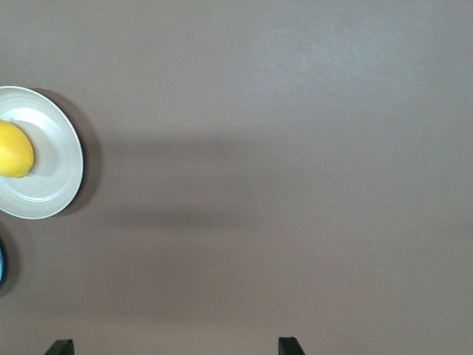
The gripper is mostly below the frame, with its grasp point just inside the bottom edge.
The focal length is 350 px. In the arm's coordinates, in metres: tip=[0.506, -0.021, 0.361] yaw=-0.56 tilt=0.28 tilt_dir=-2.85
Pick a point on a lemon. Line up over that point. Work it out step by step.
Lemon: at (7, 149)
Going straight down, the gripper lands at: (235, 179)
Gap right in the image ≈ -0.316 m
Gap up in the image ≈ 0.048 m
Image right, in the arm's axes = (cos(yaw), sin(yaw)) = (cos(-0.56), sin(-0.56)) = (0.847, -0.531)
Image up, in the arm's axes = (-sin(yaw), cos(yaw)) = (0.531, 0.847)
Move = gap right × image right + gap up × image up = -0.316 × (0.847, -0.531) + 0.048 × (0.531, 0.847) = (-0.242, 0.208) m
New position = tip + move = (0.506, -0.021) + (-0.242, 0.208) = (0.264, 0.187) m
Distance to move = √((-0.242)² + 0.208²) = 0.319 m
Already lined up (within 0.02 m)? 0.319 ≥ 0.02, so no
